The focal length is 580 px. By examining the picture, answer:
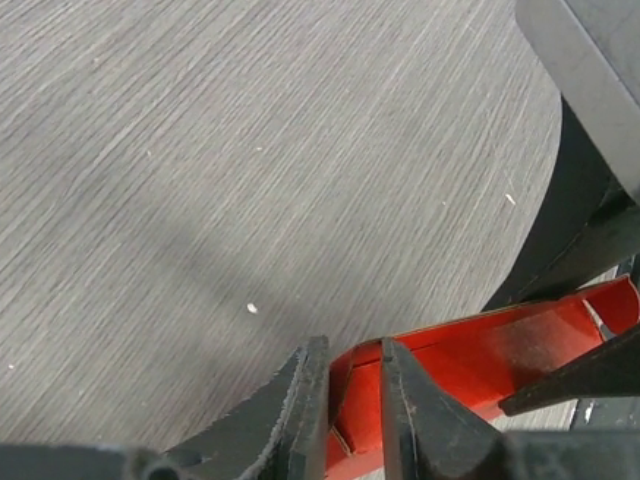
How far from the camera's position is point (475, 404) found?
0.175 metres

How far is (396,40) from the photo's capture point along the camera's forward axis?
0.361m

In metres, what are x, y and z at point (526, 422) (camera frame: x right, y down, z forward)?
(0.113, 0.100, 0.301)

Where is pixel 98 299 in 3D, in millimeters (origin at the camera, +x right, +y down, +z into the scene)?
(-89, 24, 238)

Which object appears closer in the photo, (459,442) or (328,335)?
(459,442)

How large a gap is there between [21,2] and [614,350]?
0.909ft

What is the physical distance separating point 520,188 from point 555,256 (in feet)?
0.719

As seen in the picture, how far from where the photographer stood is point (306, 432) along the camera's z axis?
0.283 feet

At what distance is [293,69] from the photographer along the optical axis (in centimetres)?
32.0

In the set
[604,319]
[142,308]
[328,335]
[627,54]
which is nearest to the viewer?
[627,54]

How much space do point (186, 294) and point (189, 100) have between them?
9.7cm

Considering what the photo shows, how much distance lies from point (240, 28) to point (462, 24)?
0.163 m

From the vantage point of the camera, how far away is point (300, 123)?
30.9 centimetres

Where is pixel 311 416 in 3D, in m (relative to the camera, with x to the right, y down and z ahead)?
(-0.001, 0.029, 0.093)

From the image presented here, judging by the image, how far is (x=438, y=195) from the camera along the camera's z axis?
1.090ft

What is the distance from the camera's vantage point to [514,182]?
0.363 m

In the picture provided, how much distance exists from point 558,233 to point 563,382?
47 mm

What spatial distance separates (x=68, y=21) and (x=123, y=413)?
0.582ft

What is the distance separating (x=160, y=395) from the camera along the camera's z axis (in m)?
0.234

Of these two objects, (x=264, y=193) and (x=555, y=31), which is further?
(x=264, y=193)

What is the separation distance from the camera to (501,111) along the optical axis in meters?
0.380

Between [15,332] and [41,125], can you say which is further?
[41,125]

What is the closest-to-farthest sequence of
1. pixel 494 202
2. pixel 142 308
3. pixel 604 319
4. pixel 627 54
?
pixel 627 54 → pixel 604 319 → pixel 142 308 → pixel 494 202
